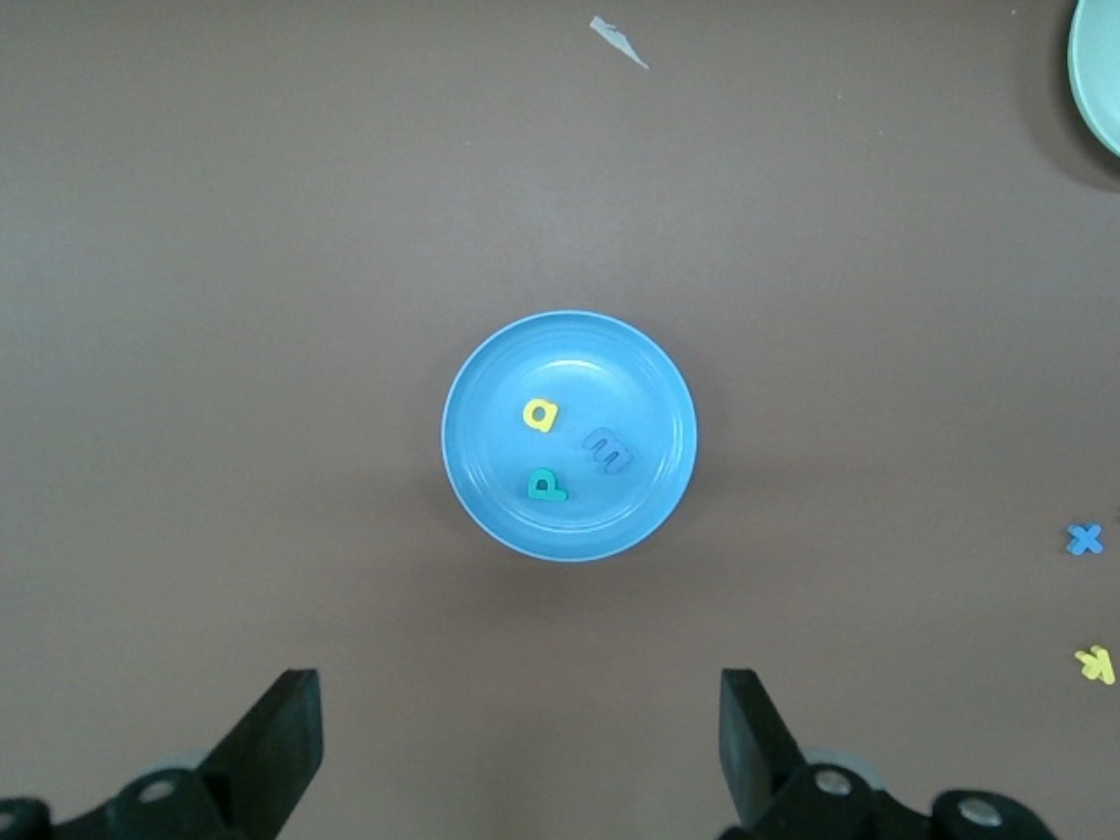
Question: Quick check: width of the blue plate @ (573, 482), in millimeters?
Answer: approx. 197 mm

